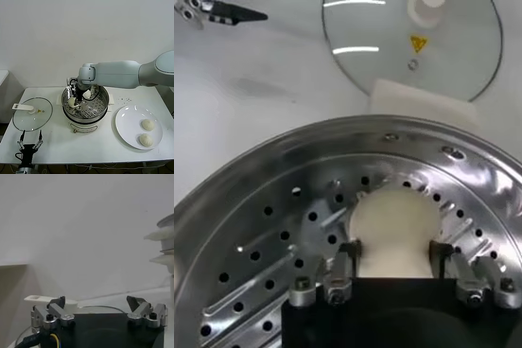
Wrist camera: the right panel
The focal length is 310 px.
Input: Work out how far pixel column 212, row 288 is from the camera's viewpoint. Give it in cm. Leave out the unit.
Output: 22.3
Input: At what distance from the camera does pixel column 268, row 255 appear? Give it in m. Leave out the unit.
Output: 0.231
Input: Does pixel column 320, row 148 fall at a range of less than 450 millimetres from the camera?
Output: Yes
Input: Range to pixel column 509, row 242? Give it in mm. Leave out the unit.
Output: 245
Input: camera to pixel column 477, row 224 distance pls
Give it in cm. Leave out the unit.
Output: 25.5
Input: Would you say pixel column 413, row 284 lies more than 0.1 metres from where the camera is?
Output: Yes
